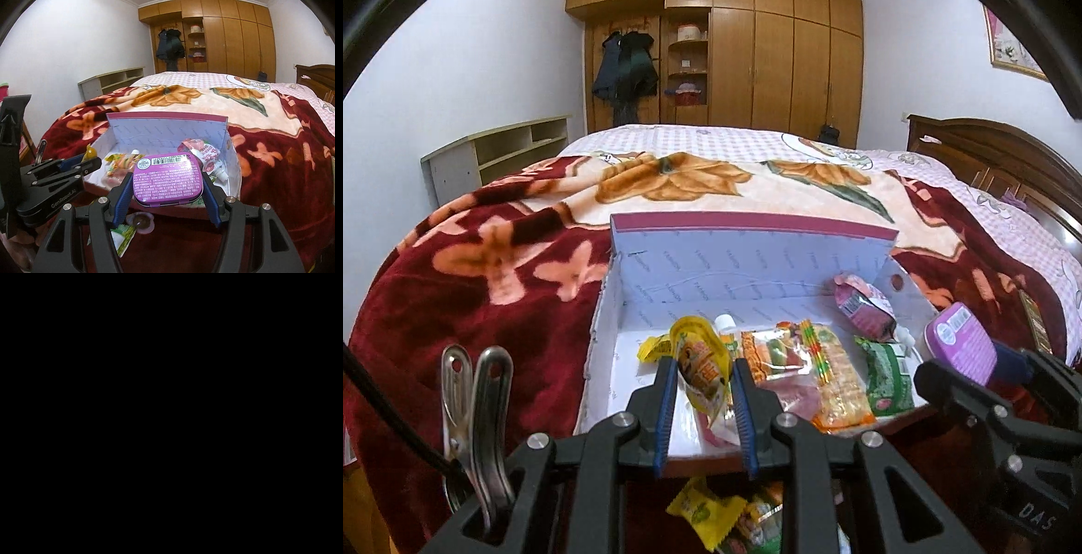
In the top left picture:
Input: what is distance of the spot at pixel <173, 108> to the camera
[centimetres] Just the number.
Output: 48.2
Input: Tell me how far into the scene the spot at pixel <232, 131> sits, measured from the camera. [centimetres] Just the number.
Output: 32.9
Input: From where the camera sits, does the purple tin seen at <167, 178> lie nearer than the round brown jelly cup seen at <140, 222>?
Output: Yes.
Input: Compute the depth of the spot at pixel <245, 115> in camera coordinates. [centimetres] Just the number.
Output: 40.8
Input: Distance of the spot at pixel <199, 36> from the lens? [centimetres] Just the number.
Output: 223.9
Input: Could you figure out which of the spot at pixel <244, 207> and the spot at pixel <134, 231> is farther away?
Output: spot at pixel <134, 231>
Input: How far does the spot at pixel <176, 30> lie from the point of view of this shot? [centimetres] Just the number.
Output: 229.6
